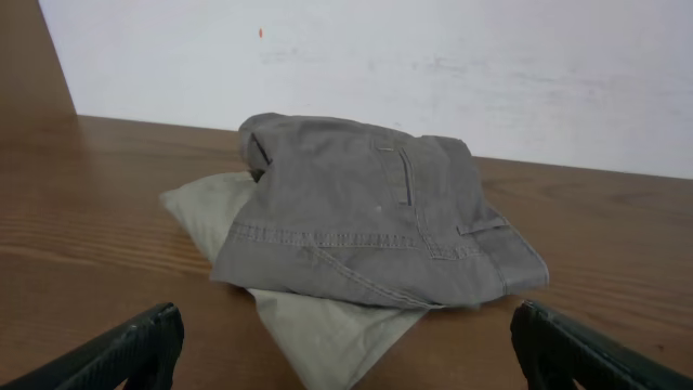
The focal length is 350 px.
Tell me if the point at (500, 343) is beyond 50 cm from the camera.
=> no
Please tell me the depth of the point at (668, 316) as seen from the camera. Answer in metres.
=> The depth is 0.329 m.
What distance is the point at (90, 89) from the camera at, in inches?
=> Around 24.6 in.
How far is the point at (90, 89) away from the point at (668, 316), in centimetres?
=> Straight line: 87.7 cm.
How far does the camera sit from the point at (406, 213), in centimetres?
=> Approximately 29.6 cm.
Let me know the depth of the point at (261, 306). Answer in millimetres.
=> That's 264 mm.
